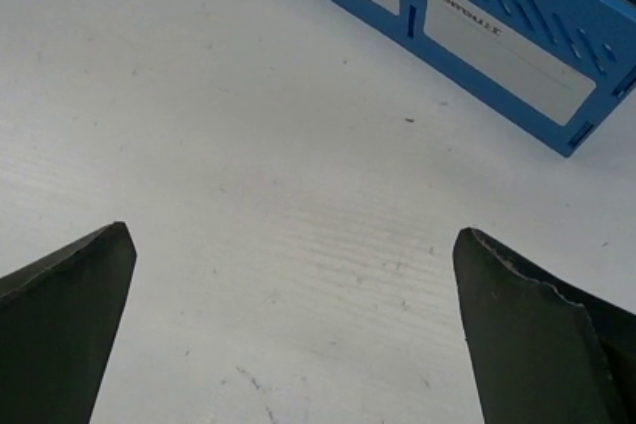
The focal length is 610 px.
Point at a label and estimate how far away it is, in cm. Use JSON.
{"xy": [491, 47], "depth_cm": 28.5}
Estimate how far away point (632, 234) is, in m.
0.310
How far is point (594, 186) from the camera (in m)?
0.319
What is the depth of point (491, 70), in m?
0.303
